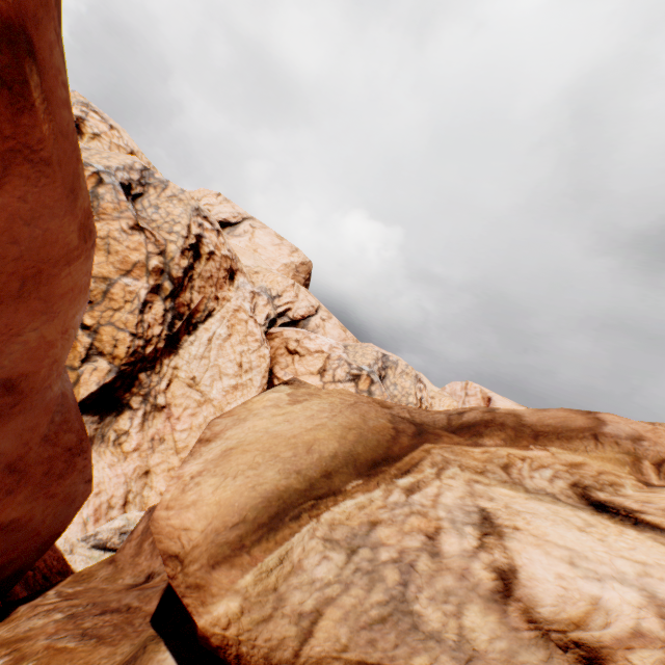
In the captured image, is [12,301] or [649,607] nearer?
[649,607]

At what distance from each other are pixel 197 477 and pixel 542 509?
3688 mm

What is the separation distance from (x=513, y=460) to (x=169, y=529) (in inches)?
197

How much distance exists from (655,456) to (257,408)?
666 centimetres

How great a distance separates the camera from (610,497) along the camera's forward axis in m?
4.46

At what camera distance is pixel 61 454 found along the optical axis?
5949mm

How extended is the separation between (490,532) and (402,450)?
6.13 feet

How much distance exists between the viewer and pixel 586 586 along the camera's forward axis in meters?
2.29

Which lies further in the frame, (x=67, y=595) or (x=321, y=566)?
(x=67, y=595)

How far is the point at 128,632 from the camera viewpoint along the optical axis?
3.97m

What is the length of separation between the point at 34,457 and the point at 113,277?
19178 mm

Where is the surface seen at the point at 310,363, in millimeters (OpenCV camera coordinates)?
(-2343, 3215, 34875)

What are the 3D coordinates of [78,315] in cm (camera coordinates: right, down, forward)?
(-385, -26, 504)

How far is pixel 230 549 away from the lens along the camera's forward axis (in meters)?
2.81

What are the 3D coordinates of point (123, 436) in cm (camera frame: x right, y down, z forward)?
(-1390, 693, 2208)

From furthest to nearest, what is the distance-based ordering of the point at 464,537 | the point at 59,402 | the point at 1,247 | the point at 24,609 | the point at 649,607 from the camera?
the point at 59,402, the point at 24,609, the point at 1,247, the point at 464,537, the point at 649,607

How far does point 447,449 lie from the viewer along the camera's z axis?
17.8 ft

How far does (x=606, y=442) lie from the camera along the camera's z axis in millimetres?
5805

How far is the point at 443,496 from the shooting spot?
3859 mm

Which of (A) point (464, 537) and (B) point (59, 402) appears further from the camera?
(B) point (59, 402)

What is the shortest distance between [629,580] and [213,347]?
28.7 m

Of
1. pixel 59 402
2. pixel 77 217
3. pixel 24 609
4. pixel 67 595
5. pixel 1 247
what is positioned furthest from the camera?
pixel 59 402

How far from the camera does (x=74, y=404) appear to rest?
254 inches
